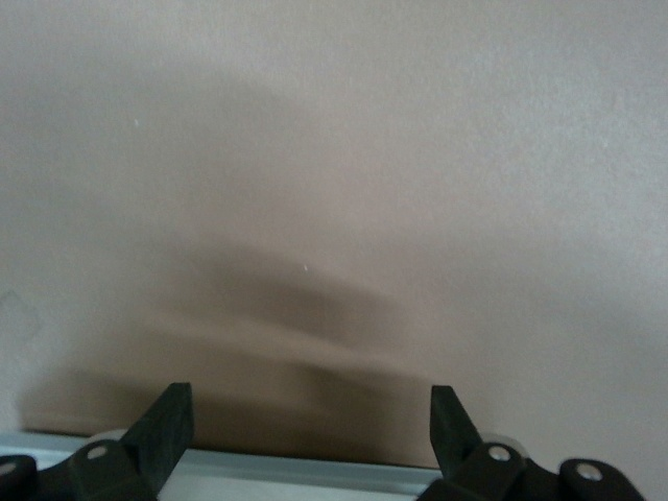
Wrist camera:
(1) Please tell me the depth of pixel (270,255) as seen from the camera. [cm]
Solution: about 18.9 centimetres
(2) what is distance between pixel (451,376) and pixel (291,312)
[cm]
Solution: about 8.8 centimetres
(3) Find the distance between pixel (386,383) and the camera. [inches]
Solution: about 8.3 inches
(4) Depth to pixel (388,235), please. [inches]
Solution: about 7.2 inches
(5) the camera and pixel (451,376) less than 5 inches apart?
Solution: no
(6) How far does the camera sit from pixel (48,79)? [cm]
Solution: about 16.8 centimetres
